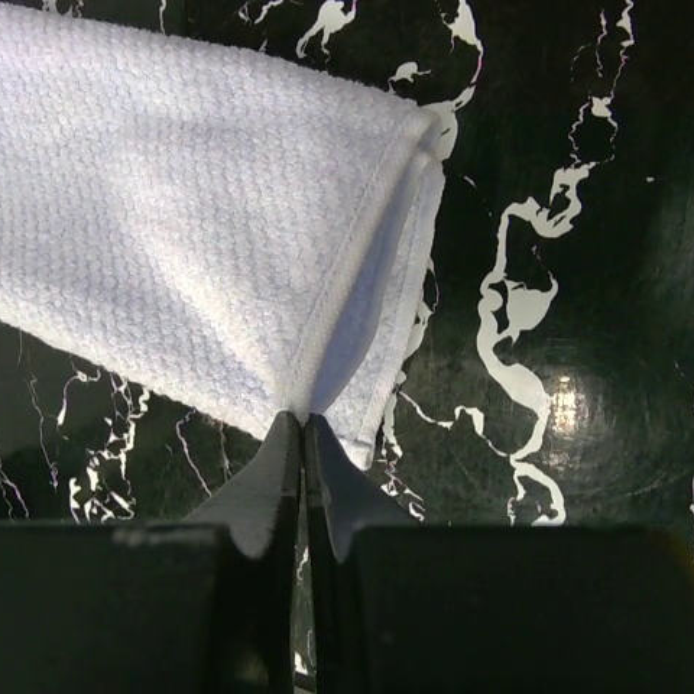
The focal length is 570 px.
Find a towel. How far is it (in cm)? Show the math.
Position in the image: (203, 217)
Edges: (69, 350), (167, 37)
Apparent size = sqrt((167 - 69)**2 + (350 - 37)**2) = 328 px
Real size ~ 10.4 cm
Distance from the camera = focal length * real size / apparent size = 570 * 10.4 / 328 = 18.1 cm
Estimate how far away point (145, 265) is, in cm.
17.5
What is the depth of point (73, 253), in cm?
18.5
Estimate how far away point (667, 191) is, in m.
0.15
